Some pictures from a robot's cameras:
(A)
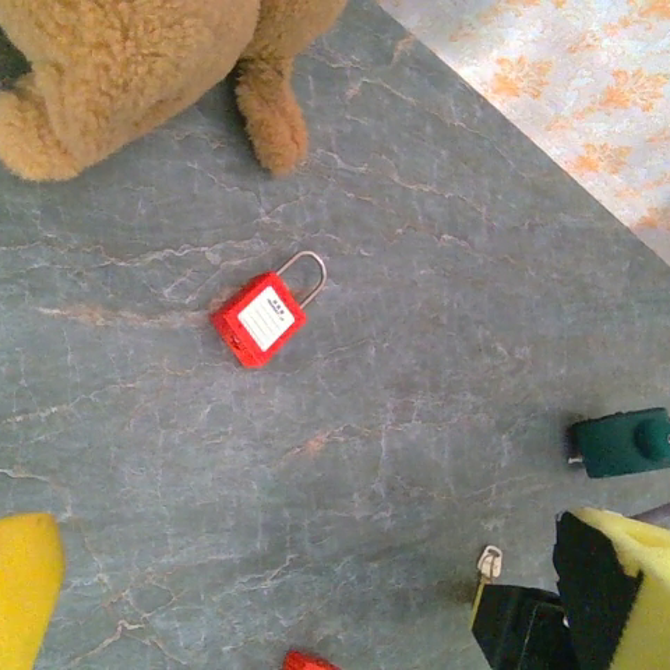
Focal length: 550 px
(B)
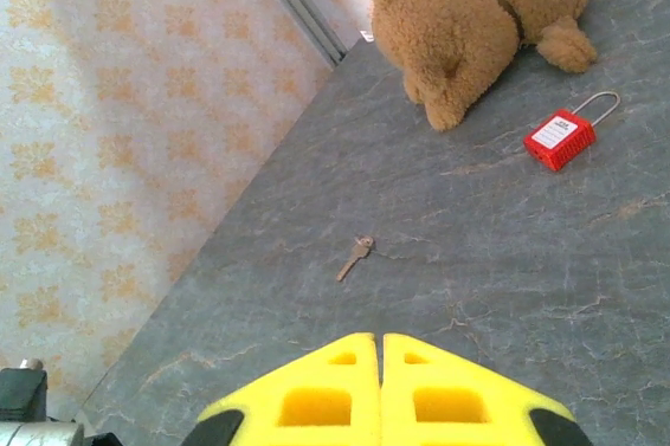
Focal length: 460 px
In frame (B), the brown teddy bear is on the right.
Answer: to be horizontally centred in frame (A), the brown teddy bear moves right.
